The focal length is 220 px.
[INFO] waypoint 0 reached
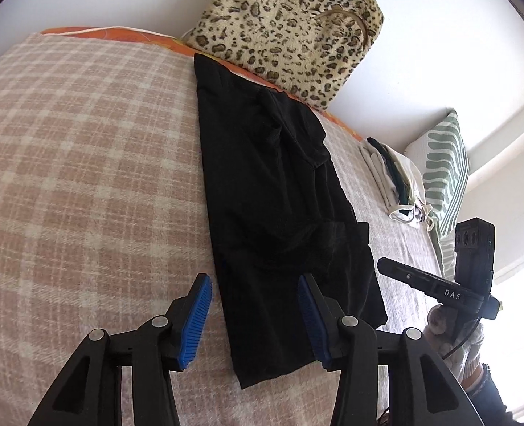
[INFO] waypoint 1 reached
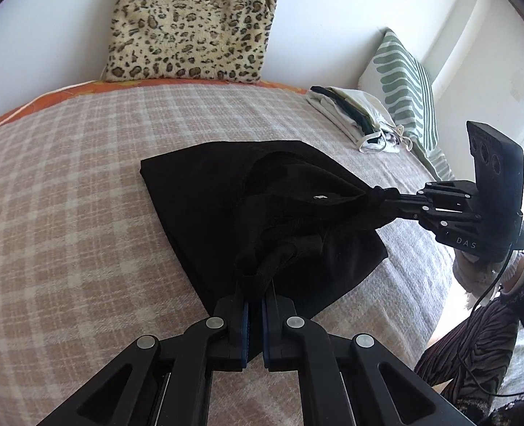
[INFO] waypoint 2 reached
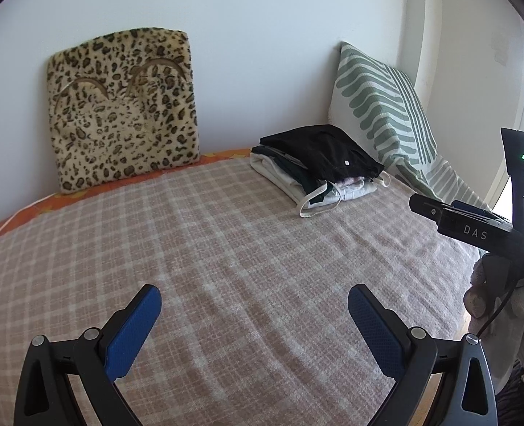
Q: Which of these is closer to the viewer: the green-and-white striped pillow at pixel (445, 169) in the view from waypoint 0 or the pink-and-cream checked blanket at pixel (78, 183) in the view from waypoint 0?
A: The pink-and-cream checked blanket.
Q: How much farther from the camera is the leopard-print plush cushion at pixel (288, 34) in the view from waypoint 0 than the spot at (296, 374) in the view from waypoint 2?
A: 17.6cm.
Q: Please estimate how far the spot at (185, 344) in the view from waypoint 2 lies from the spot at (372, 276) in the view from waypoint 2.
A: ~25.6cm.
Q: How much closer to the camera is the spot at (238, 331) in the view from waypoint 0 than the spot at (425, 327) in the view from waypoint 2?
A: 7.5cm.
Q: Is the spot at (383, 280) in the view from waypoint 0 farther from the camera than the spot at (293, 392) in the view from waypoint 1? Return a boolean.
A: True
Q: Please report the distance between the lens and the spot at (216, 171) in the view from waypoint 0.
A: ~19.3cm.
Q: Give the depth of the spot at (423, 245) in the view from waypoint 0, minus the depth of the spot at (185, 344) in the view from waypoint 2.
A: 33.4cm.
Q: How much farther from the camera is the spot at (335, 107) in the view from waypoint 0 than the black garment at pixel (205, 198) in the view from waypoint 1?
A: 44.4cm.
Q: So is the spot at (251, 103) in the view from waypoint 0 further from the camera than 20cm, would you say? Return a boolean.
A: True
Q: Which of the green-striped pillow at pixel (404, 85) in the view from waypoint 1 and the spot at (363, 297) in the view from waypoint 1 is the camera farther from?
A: The green-striped pillow at pixel (404, 85) in the view from waypoint 1.
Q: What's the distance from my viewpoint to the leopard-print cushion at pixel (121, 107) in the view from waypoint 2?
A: ~38.3cm.
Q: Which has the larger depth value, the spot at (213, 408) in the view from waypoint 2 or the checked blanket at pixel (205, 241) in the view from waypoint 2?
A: The checked blanket at pixel (205, 241) in the view from waypoint 2.
